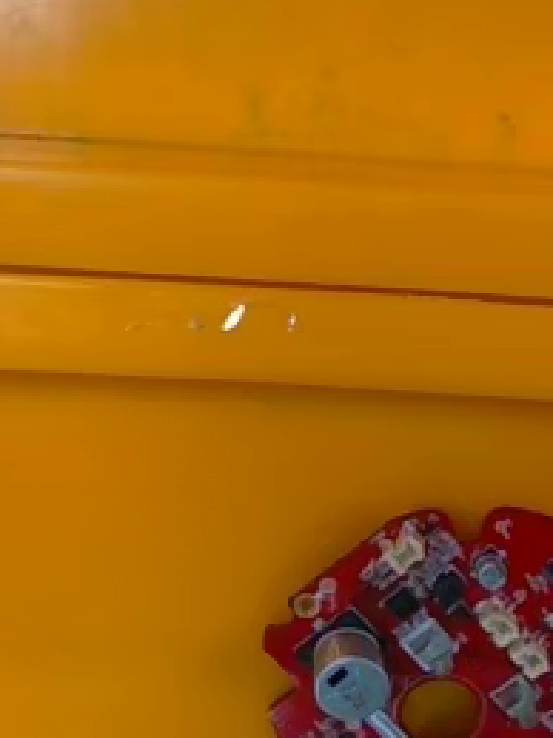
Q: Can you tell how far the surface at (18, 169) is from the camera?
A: around 0.171 m
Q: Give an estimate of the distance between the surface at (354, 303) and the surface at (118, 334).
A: around 0.037 m
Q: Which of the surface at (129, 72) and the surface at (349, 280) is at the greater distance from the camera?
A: the surface at (129, 72)
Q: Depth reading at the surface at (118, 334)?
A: around 0.176 m
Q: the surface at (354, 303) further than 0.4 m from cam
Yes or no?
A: no
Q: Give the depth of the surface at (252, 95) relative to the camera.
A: around 0.236 m
